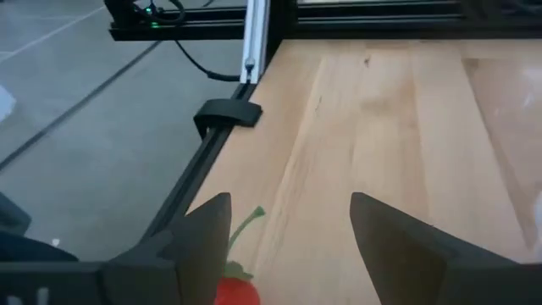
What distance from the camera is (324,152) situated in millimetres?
211

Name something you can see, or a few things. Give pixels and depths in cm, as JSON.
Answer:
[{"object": "green stem", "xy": [235, 271], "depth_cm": 15.5}, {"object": "black frame rail", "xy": [197, 166], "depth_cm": 21.9}]

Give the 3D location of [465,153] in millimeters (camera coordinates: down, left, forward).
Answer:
(-1, -138, 191)

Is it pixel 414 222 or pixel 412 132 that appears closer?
pixel 414 222

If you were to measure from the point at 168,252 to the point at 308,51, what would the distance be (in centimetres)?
31.6

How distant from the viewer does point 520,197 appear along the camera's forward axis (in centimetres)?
16.2

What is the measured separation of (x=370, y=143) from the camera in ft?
0.689

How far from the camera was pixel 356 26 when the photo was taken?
332 mm

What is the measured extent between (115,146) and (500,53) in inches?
61.30

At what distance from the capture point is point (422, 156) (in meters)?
0.194

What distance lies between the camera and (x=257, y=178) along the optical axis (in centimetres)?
20.1

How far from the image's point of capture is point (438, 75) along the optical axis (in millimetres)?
261

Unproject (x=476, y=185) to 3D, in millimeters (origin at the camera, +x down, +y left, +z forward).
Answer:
(19, -131, 172)

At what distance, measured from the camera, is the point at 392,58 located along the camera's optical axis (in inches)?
11.58

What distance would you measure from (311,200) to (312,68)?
17.6 cm

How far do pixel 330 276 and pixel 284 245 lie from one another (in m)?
0.031

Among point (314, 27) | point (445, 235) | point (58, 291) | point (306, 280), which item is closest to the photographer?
point (58, 291)

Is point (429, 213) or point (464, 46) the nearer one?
point (429, 213)
